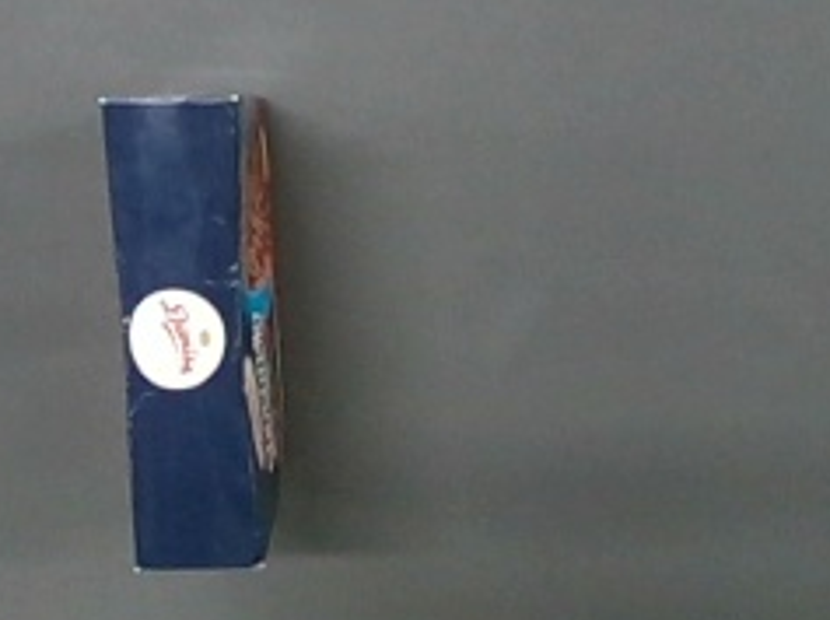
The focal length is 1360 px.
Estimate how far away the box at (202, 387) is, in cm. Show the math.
Actual size ≈ 15.4 cm
Endpoints: (183, 101), (214, 566)
Size in pixels = sqrt((214 - 183)^2 + (566 - 101)^2) = 466 px
Distance from the camera = focal length * actual size / size in pixels = 1360 * 15.4 / 466 = 44.9 cm
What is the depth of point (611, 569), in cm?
56.7
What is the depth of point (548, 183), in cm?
54.5
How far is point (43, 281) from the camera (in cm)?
54.7
